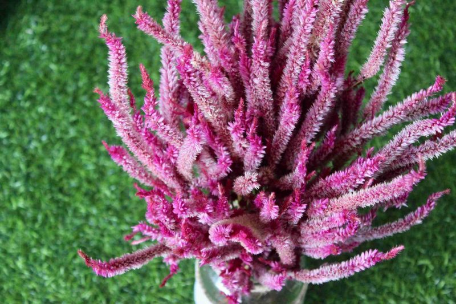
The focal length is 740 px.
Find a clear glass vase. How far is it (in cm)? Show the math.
Position in the image: (256, 296)
Edge pixels: (194, 286), (304, 296)
Size in pixels = √((304 - 194)² + (296 - 286)²) = 110 px
Actual size ≈ 9.8 cm
Depth = focal length × actual size / size in pixels = 740 × 9.8 / 110 = 65.9 cm
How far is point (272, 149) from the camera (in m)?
0.549
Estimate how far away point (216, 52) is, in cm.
53.9
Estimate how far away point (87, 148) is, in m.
0.850
